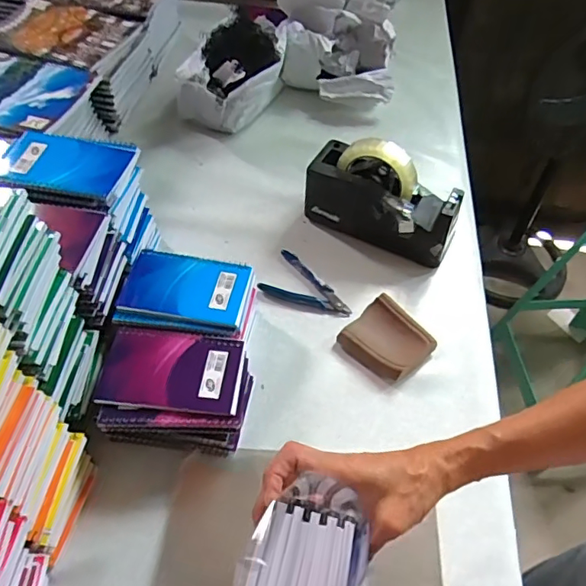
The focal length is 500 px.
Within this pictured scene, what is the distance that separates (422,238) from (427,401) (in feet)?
0.685

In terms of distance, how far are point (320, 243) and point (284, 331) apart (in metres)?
0.146

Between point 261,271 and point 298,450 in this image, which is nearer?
point 298,450

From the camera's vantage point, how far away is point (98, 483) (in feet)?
1.638

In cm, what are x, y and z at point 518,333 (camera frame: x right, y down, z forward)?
(76.1, 13.7, 167.1)

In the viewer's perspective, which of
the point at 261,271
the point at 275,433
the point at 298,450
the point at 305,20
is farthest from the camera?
the point at 305,20

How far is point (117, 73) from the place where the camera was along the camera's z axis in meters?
0.783

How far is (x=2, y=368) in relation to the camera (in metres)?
0.374

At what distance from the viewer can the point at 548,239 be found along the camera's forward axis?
6.286 ft

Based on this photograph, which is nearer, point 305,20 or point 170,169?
point 170,169

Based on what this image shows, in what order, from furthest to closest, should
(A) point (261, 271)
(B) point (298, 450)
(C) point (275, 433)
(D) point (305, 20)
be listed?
(D) point (305, 20) → (A) point (261, 271) → (C) point (275, 433) → (B) point (298, 450)

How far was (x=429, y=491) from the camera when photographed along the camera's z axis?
1.178ft

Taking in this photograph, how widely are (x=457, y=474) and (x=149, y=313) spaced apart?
339 mm

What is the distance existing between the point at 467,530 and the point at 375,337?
21.8cm

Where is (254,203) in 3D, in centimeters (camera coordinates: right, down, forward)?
(-5.6, -13.3, 74.2)

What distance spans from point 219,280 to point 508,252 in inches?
57.98

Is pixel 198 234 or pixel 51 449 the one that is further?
pixel 198 234

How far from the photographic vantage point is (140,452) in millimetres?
520

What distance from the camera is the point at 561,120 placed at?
1250 mm

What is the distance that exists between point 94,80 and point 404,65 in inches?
23.77

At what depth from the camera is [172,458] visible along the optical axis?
516 millimetres

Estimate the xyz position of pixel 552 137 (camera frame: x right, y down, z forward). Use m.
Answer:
(0.703, -0.420, 1.332)

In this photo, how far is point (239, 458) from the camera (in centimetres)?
51.3
